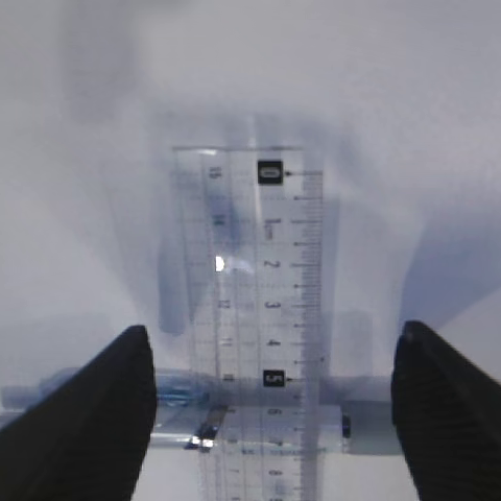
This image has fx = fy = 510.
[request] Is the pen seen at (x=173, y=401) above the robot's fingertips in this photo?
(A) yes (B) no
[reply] B
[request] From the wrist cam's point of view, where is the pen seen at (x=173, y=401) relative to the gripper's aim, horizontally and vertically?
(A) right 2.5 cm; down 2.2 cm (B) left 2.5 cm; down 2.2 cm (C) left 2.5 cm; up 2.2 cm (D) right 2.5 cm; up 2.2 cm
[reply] B
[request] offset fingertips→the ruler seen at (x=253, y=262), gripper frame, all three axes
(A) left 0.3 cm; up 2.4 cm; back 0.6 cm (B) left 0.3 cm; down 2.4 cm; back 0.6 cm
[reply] A
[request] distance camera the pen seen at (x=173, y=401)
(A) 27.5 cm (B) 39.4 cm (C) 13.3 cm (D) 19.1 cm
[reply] C
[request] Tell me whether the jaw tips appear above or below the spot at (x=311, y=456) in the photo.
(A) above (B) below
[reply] A
